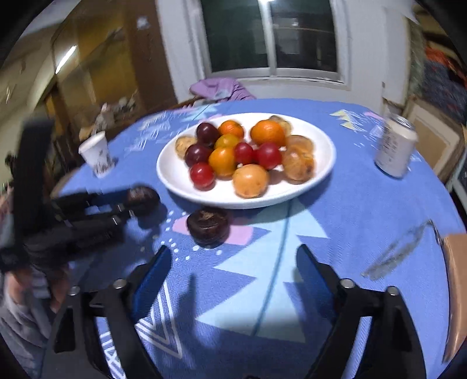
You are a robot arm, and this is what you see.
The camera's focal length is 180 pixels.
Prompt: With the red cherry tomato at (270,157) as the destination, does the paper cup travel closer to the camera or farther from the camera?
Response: closer

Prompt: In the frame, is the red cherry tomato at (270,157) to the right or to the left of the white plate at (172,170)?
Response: right

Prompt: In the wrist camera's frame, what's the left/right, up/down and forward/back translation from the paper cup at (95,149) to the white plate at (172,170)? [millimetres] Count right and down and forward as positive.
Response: (+200, +62, -34)

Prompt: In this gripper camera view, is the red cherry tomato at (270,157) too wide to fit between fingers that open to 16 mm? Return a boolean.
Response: true

